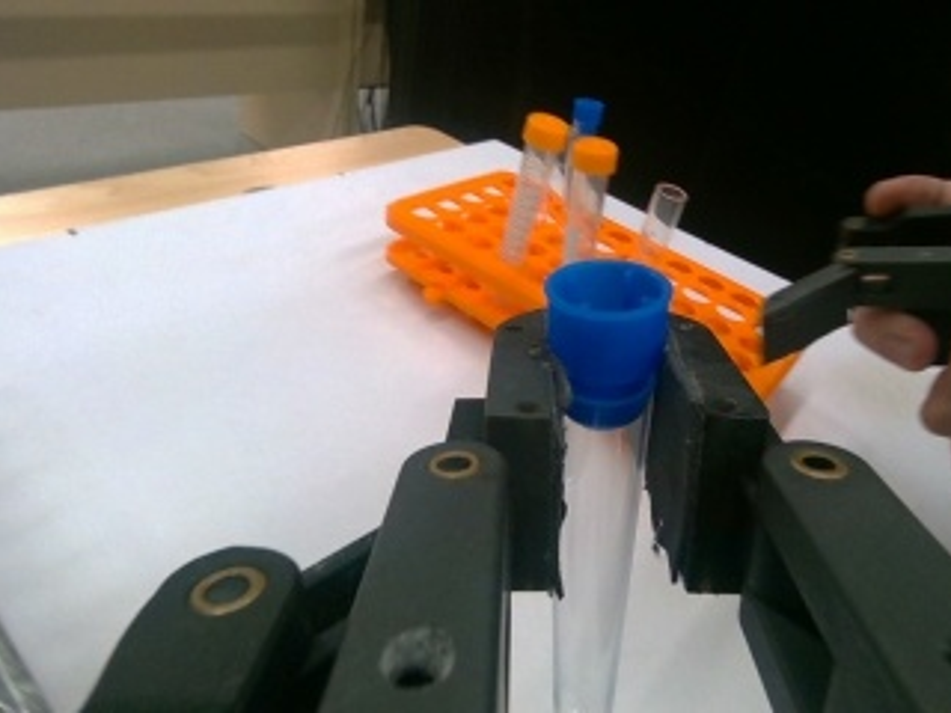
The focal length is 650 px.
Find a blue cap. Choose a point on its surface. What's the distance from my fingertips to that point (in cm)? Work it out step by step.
Where the fingertips would meet: pixel (588, 367), depth ≈ 11.2 cm
Blue cap: pixel (607, 295), depth ≈ 10.5 cm
Ahead = object depth - fingertip depth = 10.5 - 11.2 = -0.7 cm
Right of the fingertips ≈ 0.2 cm
Down from the fingertips ≈ -1.2 cm
Distance = √(ahead² + right² + down²) = √((-0.7)² + 0.2² + (-1.2)²) = 1.4 cm
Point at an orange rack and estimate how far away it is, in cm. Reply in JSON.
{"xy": [447, 218], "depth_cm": 39.5}
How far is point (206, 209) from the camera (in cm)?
43.6
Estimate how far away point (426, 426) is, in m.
0.317
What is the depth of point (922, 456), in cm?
37.3
